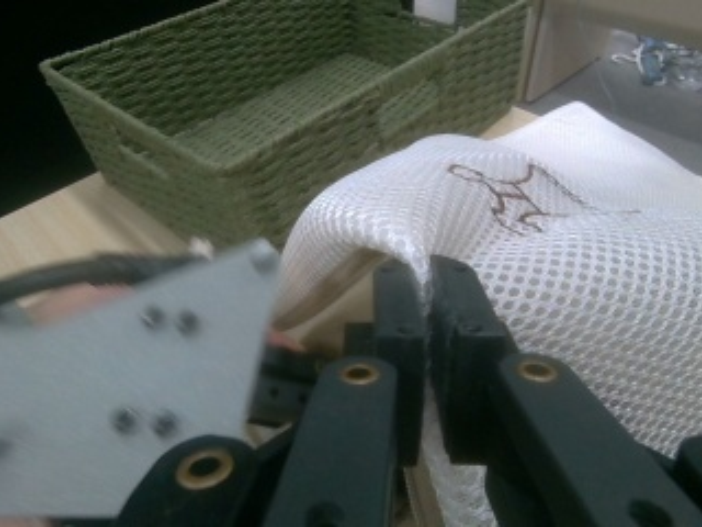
How far away does the spot at (406, 45) sit from the point where this was shot in inches? 22.2
How much more depth does the spot at (663, 58) have than the spot at (220, 31) in inches? 57.4
Find the difference in distance from the camera, the spot at (58, 183) versus the spot at (213, 36). I need it in inches. 5.0
Which of the spot at (104, 62) or the spot at (525, 306) is the shorter distance from the camera? spot at (525, 306)
Find the distance between the spot at (213, 36) and the spot at (58, 183). I need it in inches. 11.7
